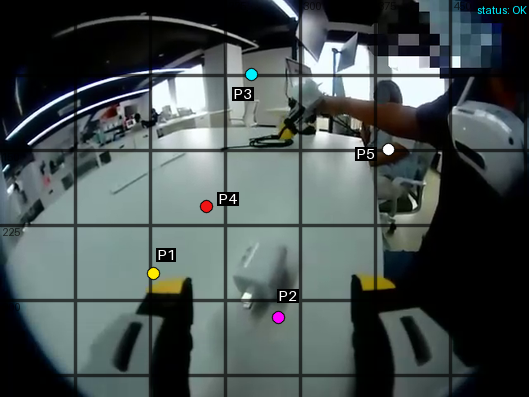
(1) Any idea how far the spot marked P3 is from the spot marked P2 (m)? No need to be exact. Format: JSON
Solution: {"value_m": 5.72}
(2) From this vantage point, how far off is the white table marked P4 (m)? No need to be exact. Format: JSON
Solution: {"value_m": 0.27}
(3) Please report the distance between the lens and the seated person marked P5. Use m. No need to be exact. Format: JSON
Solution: {"value_m": 0.75}
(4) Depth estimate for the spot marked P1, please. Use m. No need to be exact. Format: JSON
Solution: {"value_m": 0.16}
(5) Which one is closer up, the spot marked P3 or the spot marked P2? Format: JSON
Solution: {"value": "spot marked P2"}
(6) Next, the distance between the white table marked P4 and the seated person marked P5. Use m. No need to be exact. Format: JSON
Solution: {"value_m": 0.93}
